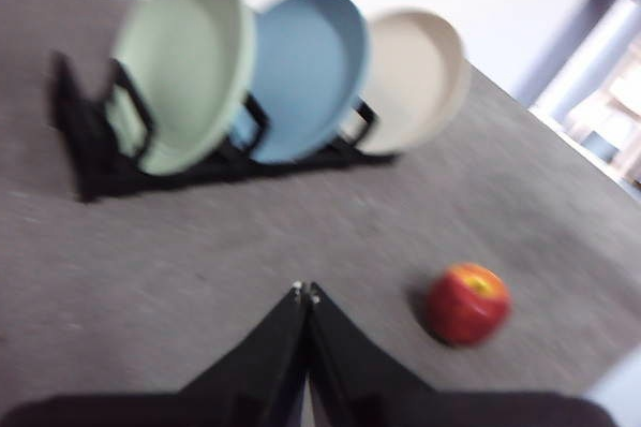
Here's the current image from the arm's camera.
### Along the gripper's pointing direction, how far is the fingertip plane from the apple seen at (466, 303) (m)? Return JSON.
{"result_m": 0.246}

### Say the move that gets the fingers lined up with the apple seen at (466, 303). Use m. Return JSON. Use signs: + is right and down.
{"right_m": 0.138, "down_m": 0.156}

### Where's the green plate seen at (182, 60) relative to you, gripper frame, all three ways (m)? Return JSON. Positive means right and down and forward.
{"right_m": -0.119, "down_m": -0.034, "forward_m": 0.376}

